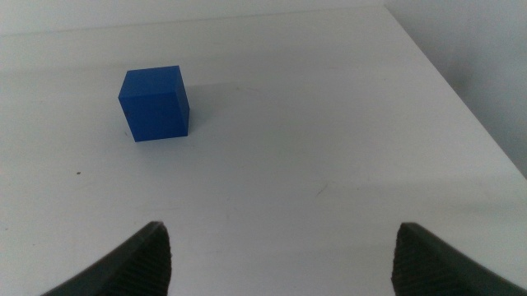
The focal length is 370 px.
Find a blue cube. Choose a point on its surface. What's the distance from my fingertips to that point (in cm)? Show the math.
Where the fingertips would meet: pixel (284, 246), depth ~ 11.9 cm
Blue cube: pixel (154, 102), depth ~ 34.2 cm
Ahead = object depth - fingertip depth = 34.2 - 11.9 = 22.3 cm
Right of the fingertips ~ -10.7 cm
Down from the fingertips ~ -7.3 cm
Distance = sqrt(ahead**2 + right**2 + down**2) = sqrt(22.3**2 + (-10.7)**2 + (-7.3)**2) = 25.8 cm
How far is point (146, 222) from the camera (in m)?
0.291
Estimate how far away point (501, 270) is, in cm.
24.5
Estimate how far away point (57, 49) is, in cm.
54.6
